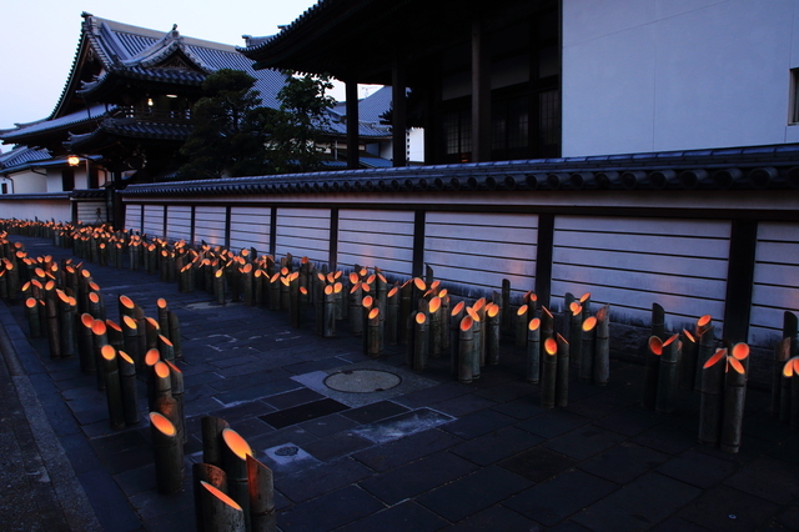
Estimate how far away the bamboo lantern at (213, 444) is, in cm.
347.1
